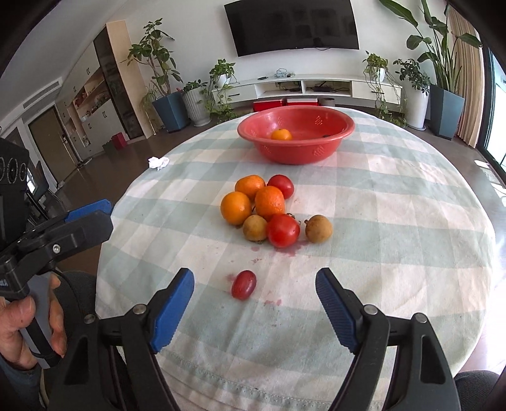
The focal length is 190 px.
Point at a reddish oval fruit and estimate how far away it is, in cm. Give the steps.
Location: (245, 283)
Opposite edges: (237, 299), (251, 271)
Size in pixels = sqrt((251 - 237)^2 + (299 - 271)^2) = 31 px
True size: about 2.7 cm
Distance = focal length * true size / size in pixels = 190 * 2.7 / 31 = 16.5 cm
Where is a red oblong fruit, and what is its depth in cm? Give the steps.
Location: (283, 230)
Opposite edges: (270, 242), (294, 218)
Size in pixels = sqrt((294 - 270)^2 + (242 - 218)^2) = 34 px
True size: about 3.2 cm
Distance = focal length * true size / size in pixels = 190 * 3.2 / 34 = 17.9 cm
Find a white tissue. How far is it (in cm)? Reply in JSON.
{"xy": [155, 163], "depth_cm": 37.0}
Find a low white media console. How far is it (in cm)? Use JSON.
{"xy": [285, 89], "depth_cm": 185.1}
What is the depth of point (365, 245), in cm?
17.1
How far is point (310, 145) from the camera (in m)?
0.236
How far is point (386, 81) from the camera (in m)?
1.165
